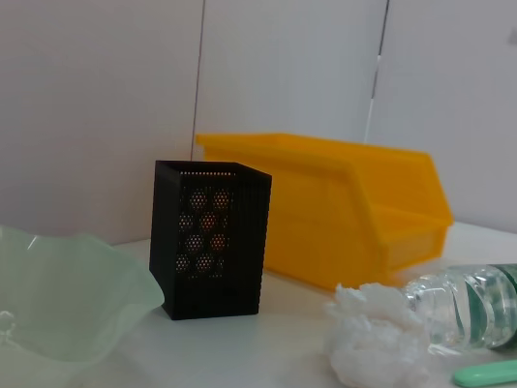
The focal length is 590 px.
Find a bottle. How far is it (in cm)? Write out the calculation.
Pixel: (468, 305)
Opposite edges: (458, 265), (461, 353)
Size in the image = sqrt((461 - 458)^2 + (353 - 265)^2) = 88 px
True size: about 6.0 cm
Depth = focal length * true size / size in the image = 590 * 6.0 / 88 = 40.2 cm
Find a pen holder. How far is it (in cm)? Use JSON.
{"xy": [209, 242], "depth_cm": 42.1}
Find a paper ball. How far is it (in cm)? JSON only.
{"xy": [378, 342], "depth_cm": 33.0}
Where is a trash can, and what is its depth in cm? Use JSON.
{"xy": [332, 216], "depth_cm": 48.8}
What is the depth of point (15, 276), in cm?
41.9
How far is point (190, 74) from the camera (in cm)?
62.3
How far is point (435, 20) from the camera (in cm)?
85.7
